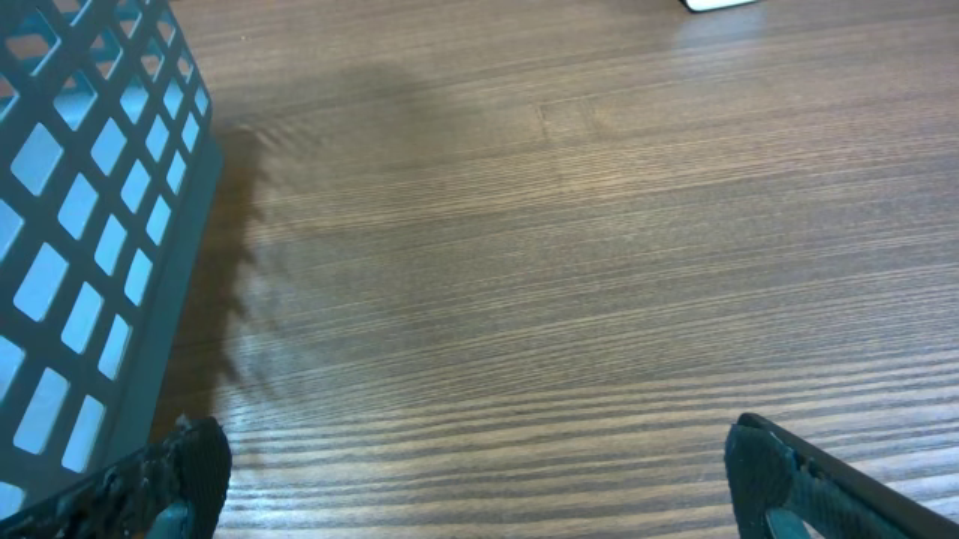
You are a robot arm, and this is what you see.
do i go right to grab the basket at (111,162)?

no

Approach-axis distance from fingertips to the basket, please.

Roughly 14.1 centimeters ahead of the tips.

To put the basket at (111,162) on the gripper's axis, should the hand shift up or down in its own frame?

Shift up.

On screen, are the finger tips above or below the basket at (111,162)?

The finger tips appear below the basket at (111,162) in the picture.

